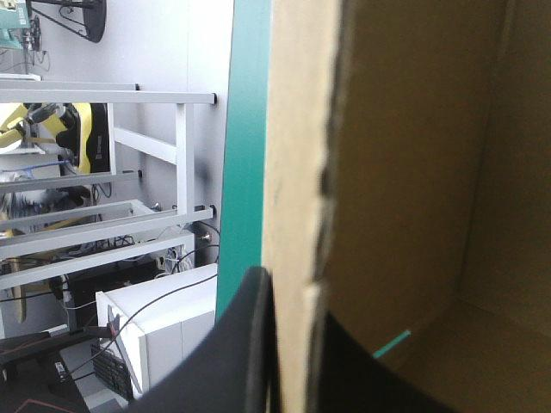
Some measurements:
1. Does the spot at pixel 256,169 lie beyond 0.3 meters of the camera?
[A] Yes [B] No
A
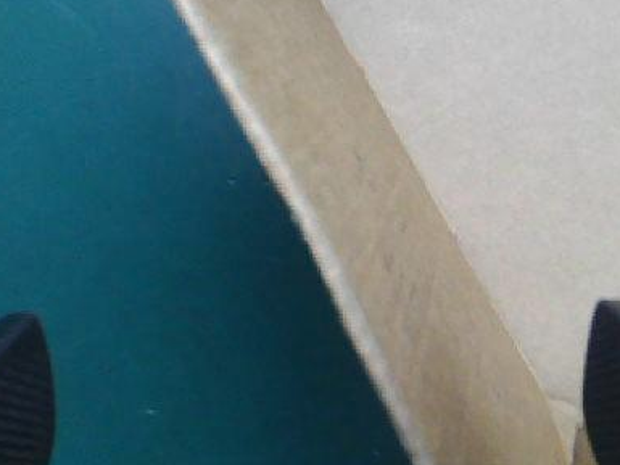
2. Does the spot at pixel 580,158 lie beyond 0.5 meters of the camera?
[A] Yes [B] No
B
